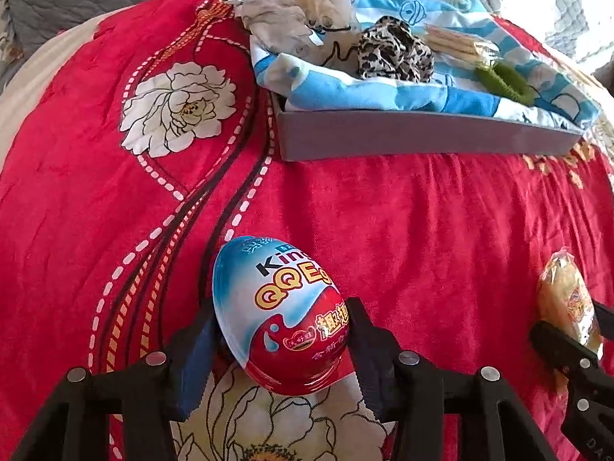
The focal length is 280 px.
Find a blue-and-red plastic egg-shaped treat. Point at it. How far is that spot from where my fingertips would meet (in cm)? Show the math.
Where the fingertips would meet: at (284, 301), depth ≈ 13.1 cm
Blue-and-red plastic egg-shaped treat: at (285, 319), depth ≈ 8.6 cm
Ahead = object depth − fingertip depth = 8.6 − 13.1 = -4.5 cm
Right of the fingertips ≈ 0.0 cm
Down from the fingertips ≈ -0.6 cm
Distance = √(ahead² + right² + down²) = √((-4.5)² + 0.0² + (-0.6)²) = 4.5 cm
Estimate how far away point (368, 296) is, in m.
0.132
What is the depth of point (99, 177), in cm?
14.8
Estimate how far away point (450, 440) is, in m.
0.093
